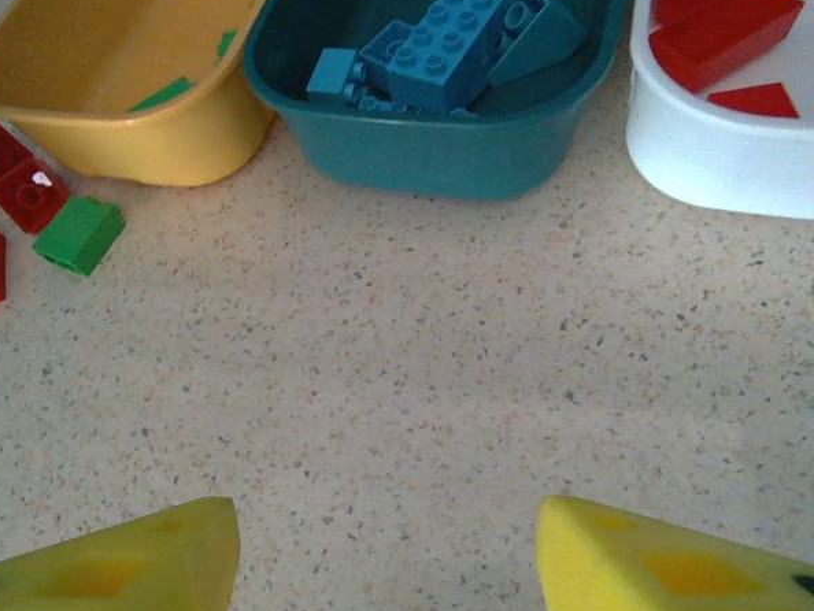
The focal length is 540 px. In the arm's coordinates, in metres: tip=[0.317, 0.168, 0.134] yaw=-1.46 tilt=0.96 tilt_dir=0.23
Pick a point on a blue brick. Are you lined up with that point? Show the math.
Blue brick: pixel (337, 80)
Where the gripper would land, going straight down: (442, 568)
Error right in the picture ≈ -0.036 m
Error up in the picture ≈ 0.228 m
Picture right, in the arm's axes = (cos(yaw), sin(yaw)) = (cos(-1.46), sin(-1.46)) = (0.111, -0.994)
Picture up, in the arm's axes = (-sin(yaw), cos(yaw)) = (0.994, 0.111)
Move = error right · picture right + error up · picture up = -0.036 · (0.111, -0.994) + 0.228 · (0.994, 0.111) = (0.223, 0.061) m
Goal = tip + move = (0.317, 0.168) + (0.223, 0.061) = (0.540, 0.229) m
Distance to move = √(0.223² + 0.061²) = 0.231 m
Lined up (within 0.02 m)? 0.231 ≥ 0.02, so no
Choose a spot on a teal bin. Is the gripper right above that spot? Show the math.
Teal bin: pixel (495, 154)
Where the gripper would land, going straight down: (442, 568)
Error right in the picture ≈ 0.035 m
Error up in the picture ≈ 0.156 m
Picture right, in the arm's axes = (cos(yaw), sin(yaw)) = (cos(-1.46), sin(-1.46)) = (0.111, -0.994)
Picture up, in the arm's axes = (-sin(yaw), cos(yaw)) = (0.994, 0.111)
Move = error right · picture right + error up · picture up = 0.035 · (0.111, -0.994) + 0.156 · (0.994, 0.111) = (0.159, -0.017) m
Goal = tip + move = (0.317, 0.168) + (0.159, -0.017) = (0.476, 0.151) m
Distance to move = √(0.159² + (-0.017)²) = 0.160 m
Lined up (within 0.02 m)? 0.160 ≥ 0.02, so no
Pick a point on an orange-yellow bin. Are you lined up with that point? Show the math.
Orange-yellow bin: pixel (63, 66)
Where the gripper would land, going straight down: (442, 568)
Error right in the picture ≈ -0.216 m
Error up in the picture ≈ 0.288 m
Picture right, in the arm's axes = (cos(yaw), sin(yaw)) = (cos(-1.46), sin(-1.46)) = (0.111, -0.994)
Picture up, in the arm's axes = (-sin(yaw), cos(yaw)) = (0.994, 0.111)
Move = error right · picture right + error up · picture up = -0.216 · (0.111, -0.994) + 0.288 · (0.994, 0.111) = (0.262, 0.247) m
Goal = tip + move = (0.317, 0.168) + (0.262, 0.247) = (0.579, 0.415) m
Distance to move = √(0.262² + 0.247²) = 0.360 m
Lined up (within 0.02 m)? 0.360 ≥ 0.02, so no
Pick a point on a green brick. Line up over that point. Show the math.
Green brick: pixel (88, 223)
Where the gripper would land, going straight down: (442, 568)
Error right in the picture ≈ -0.180 m
Error up in the picture ≈ 0.173 m
Picture right, in the arm's axes = (cos(yaw), sin(yaw)) = (cos(-1.46), sin(-1.46)) = (0.111, -0.994)
Picture up, in the arm's axes = (-sin(yaw), cos(yaw)) = (0.994, 0.111)
Move = error right · picture right + error up · picture up = -0.180 · (0.111, -0.994) + 0.173 · (0.994, 0.111) = (0.152, 0.198) m
Goal = tip + move = (0.317, 0.168) + (0.152, 0.198) = (0.469, 0.366) m
Distance to move = √(0.152² + 0.198²) = 0.250 m
Lined up already (within 0.02 m)? 0.250 ≥ 0.02, so no
